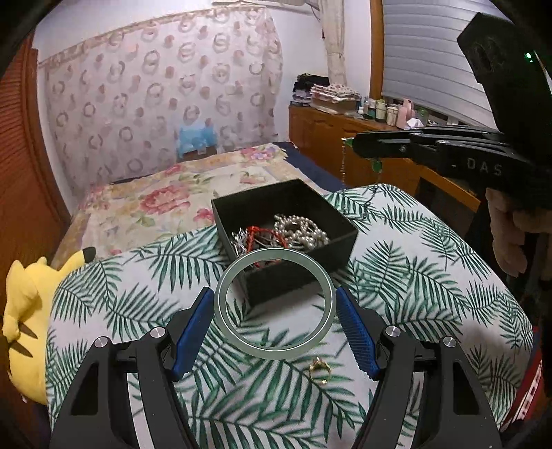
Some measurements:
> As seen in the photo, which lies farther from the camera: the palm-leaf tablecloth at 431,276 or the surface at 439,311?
the palm-leaf tablecloth at 431,276
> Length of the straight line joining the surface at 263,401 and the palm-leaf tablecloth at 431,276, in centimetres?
approx. 25.5 centimetres
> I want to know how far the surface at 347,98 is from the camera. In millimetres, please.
approx. 1385 millimetres
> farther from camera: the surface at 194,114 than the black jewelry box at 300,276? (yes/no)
yes
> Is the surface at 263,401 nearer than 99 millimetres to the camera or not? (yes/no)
no
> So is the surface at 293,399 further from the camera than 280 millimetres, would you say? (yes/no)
no
